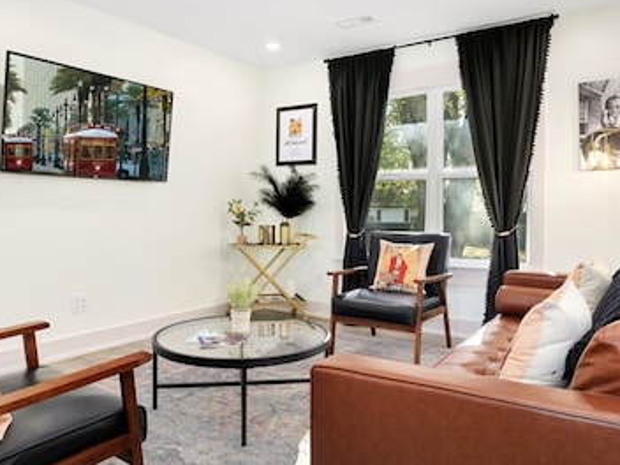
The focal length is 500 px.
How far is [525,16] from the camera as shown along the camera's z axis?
3.73 m

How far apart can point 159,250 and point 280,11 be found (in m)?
2.19

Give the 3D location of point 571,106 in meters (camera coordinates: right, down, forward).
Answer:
(1.96, -0.95, 3.71)

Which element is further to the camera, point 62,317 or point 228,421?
point 62,317

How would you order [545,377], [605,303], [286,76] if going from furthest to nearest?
1. [286,76]
2. [605,303]
3. [545,377]

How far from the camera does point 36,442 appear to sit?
143 cm

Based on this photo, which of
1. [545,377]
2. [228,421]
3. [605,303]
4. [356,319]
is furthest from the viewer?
[356,319]

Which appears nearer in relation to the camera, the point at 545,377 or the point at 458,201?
the point at 545,377

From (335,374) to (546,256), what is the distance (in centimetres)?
313

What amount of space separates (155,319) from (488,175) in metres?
2.99

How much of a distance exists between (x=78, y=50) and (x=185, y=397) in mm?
2613

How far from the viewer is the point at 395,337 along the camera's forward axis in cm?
421

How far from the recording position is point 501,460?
1045mm

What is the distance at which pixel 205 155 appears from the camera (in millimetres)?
4676

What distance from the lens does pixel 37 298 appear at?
3.47 meters

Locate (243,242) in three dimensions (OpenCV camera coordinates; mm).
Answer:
(-616, 84, 4674)

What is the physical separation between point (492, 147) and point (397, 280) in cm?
131

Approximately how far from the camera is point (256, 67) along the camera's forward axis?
5195 mm

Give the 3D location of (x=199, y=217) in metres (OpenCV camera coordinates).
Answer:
(-1.02, -0.15, 4.65)

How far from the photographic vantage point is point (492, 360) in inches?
80.2

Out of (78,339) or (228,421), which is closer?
(228,421)

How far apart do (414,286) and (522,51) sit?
197 cm

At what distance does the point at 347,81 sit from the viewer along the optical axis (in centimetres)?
466
